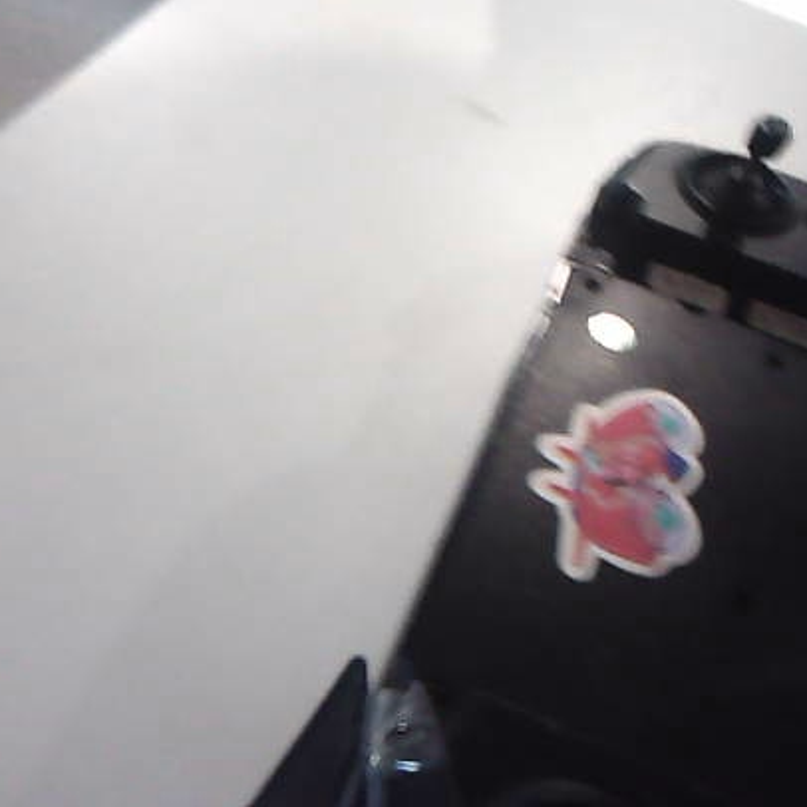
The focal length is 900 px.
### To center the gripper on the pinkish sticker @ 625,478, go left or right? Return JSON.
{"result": "right"}

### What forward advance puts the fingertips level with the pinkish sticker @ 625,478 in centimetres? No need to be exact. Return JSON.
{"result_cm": 8}

